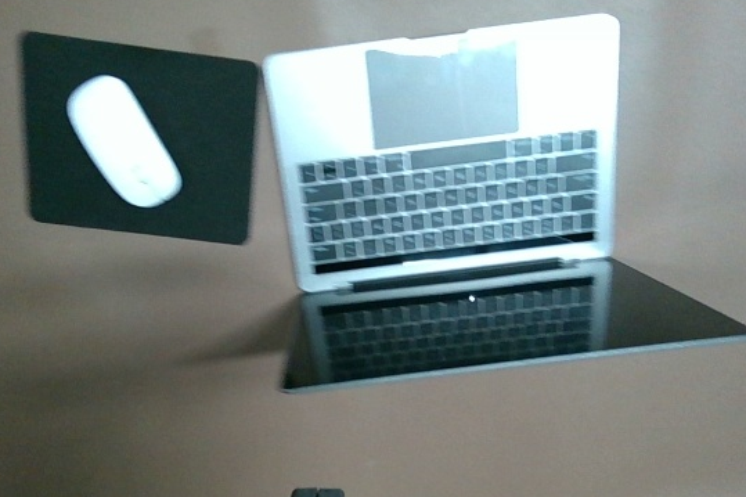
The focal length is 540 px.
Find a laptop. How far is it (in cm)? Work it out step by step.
Location: (450, 155)
Edges: (281, 177), (613, 136)
Apparent size = sqrt((613 - 281)**2 + (177 - 136)**2) = 335 px
Physical size ~ 30.5 cm
Distance = focal length * physical size / apparent size = 540 * 30.5 / 335 = 49.2 cm
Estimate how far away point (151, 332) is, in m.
0.534
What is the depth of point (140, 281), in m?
0.519
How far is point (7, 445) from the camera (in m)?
0.567
